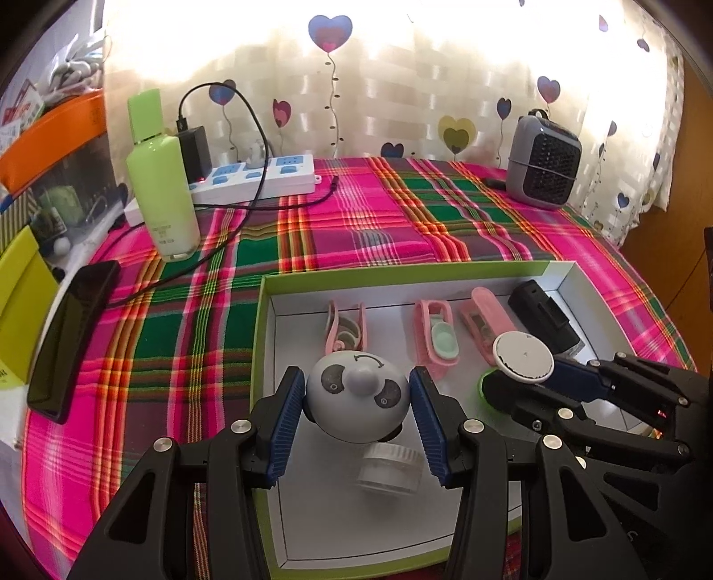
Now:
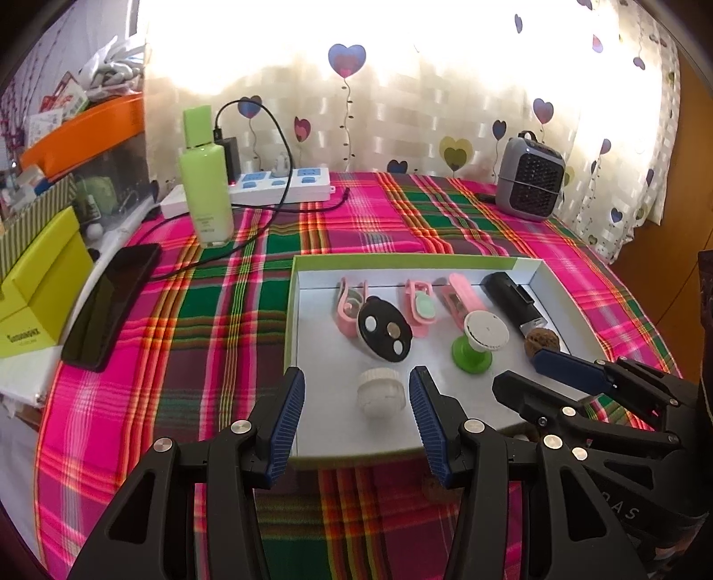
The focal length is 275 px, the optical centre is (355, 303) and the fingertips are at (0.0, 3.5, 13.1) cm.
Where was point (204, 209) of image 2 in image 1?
[159, 215]
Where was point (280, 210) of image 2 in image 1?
[254, 209]
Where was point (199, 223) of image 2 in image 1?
[156, 233]
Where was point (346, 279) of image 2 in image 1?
[335, 302]
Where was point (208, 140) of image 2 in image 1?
[157, 131]
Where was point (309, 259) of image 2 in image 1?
[285, 280]
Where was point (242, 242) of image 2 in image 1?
[209, 252]
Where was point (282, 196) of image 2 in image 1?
[257, 190]
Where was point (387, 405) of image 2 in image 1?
[396, 493]
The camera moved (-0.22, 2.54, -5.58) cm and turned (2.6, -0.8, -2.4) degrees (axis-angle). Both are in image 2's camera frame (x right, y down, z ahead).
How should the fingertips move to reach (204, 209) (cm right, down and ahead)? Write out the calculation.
In image 1: (159, 215)
Lens distortion: too large to triangulate
Estimated depth ≈ 23.4 cm
Right of the camera ≈ -15.1 cm
Down from the camera ≈ -9.4 cm
Offset = (right, down, depth) - fingertips = (-15.1, -9.4, 23.4) - (0.0, 3.5, 13.1) = (-15.1, -12.9, 10.3) cm
Between the fingers? no
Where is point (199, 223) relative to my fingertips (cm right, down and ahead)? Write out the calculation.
In image 1: (156, 233)
Lens distortion: too large to triangulate
Estimated depth ≈ 24.3 cm
Right of the camera ≈ -16.1 cm
Down from the camera ≈ -8.2 cm
Offset = (right, down, depth) - fingertips = (-16.1, -8.2, 24.3) - (0.0, 3.5, 13.1) = (-16.1, -11.7, 11.2) cm
Between the fingers? no
